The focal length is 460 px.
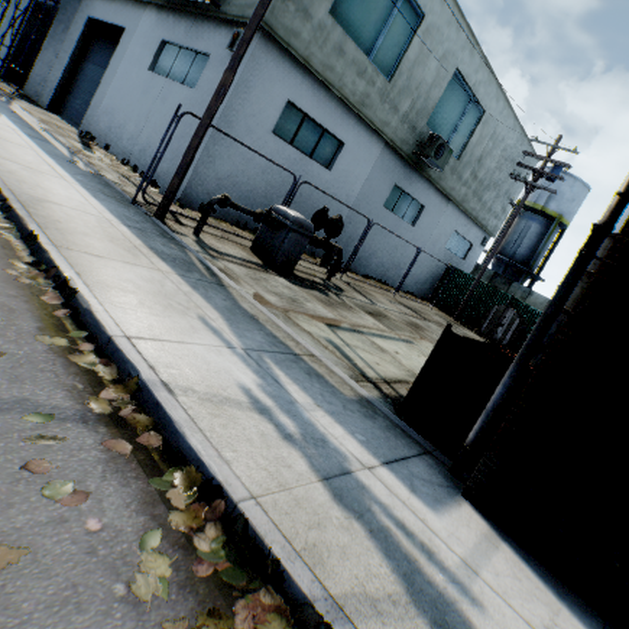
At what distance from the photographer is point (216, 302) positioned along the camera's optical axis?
6.11 meters

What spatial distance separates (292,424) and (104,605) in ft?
6.75

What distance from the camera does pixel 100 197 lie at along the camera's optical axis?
8.43 meters

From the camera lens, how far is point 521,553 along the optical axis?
13.1 ft

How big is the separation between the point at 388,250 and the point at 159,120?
1043 centimetres

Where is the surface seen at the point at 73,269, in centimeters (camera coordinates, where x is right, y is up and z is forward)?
(-242, 48, 476)

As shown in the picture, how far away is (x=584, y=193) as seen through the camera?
32.5m

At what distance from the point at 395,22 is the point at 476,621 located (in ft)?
49.9

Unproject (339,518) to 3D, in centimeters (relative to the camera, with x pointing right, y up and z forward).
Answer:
(17, -132, 319)

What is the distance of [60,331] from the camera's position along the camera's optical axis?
3.99 meters

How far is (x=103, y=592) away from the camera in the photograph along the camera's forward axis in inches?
87.3

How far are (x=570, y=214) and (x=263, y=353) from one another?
114ft

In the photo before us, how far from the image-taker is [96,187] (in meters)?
9.06

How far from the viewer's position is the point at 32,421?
290 cm

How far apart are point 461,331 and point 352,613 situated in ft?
57.8

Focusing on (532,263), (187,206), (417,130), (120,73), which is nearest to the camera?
(187,206)

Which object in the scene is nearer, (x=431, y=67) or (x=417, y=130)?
(x=431, y=67)

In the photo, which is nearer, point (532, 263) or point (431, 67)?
point (431, 67)

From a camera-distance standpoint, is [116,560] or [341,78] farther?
[341,78]

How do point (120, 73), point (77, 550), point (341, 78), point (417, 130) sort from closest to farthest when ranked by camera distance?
point (77, 550)
point (341, 78)
point (120, 73)
point (417, 130)

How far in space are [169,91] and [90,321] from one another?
1109cm

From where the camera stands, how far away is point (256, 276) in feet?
29.0

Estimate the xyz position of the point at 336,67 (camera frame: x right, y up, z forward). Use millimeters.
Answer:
(637, 7150, 12645)
